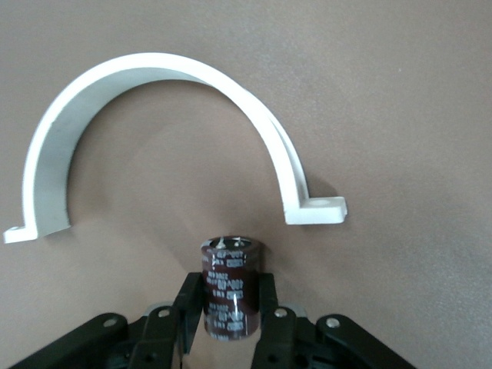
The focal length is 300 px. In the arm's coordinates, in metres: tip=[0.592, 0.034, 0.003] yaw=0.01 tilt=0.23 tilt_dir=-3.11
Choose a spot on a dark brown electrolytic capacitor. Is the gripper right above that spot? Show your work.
Dark brown electrolytic capacitor: pixel (230, 286)
Spot straight below the gripper: (229, 300)
Offset right in the image ≈ 0.005 m
Offset up in the image ≈ 0.015 m
Image right, in the arm's axes = (cos(yaw), sin(yaw)) = (cos(0.01), sin(0.01)) = (1.000, 0.010)
Image up, in the arm's axes = (-sin(yaw), cos(yaw)) = (-0.010, 1.000)
Move = offset right · image right + offset up · image up = 0.005 · (1.000, 0.010) + 0.015 · (-0.010, 1.000) = (0.005, 0.015) m
New position = tip + move = (0.592, 0.034) + (0.005, 0.015) = (0.597, 0.049) m
Distance to move = √(0.005² + 0.015²) = 0.016 m
Lined up (within 0.02 m)? 0.016 < 0.02, so yes
